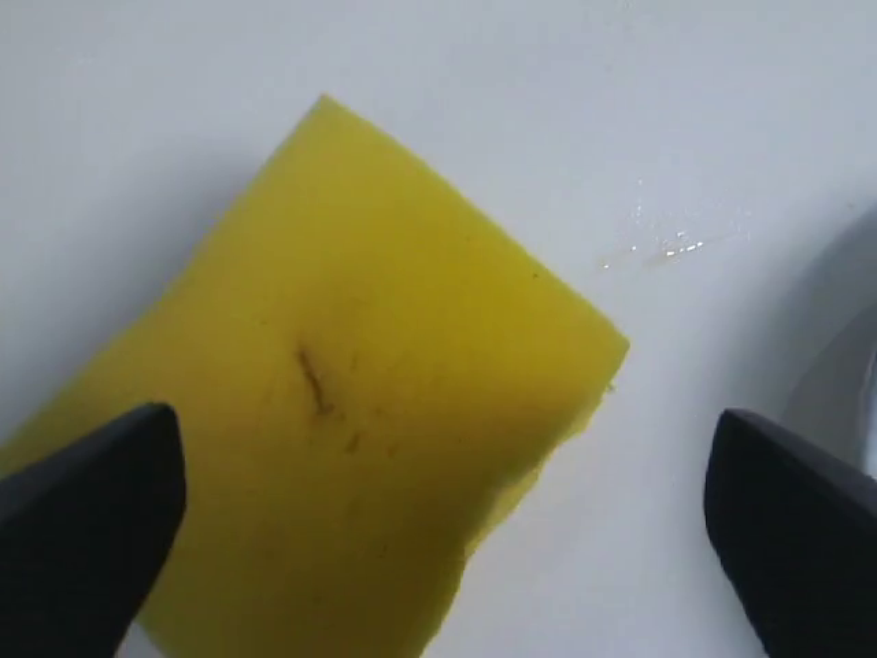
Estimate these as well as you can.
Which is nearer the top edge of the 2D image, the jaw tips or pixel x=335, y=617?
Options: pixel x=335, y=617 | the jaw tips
the jaw tips
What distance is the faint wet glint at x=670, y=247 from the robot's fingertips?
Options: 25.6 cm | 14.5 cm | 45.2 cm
14.5 cm
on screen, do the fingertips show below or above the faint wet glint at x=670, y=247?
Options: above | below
below
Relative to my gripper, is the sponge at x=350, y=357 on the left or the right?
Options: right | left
left
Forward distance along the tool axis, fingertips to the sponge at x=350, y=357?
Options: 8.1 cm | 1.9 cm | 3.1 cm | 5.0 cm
3.1 cm
